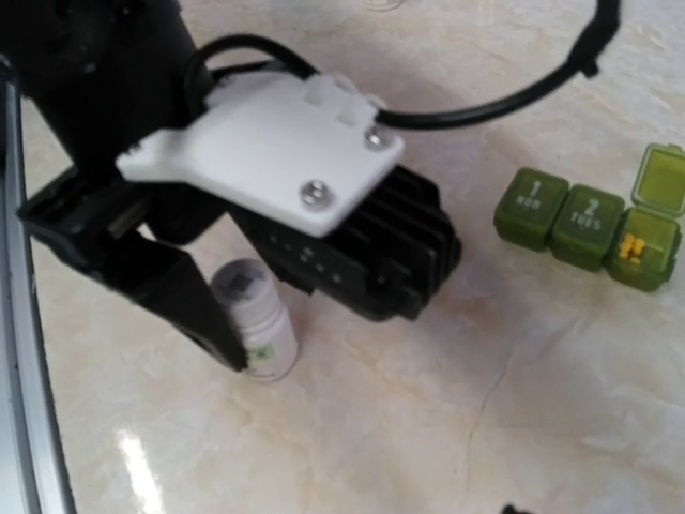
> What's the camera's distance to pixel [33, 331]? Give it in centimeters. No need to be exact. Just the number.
28
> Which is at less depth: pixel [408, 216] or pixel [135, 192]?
pixel [408, 216]
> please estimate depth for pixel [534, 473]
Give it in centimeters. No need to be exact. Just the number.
20
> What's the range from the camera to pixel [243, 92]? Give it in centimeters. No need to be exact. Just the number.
15
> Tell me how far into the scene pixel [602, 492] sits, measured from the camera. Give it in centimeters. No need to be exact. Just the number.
19
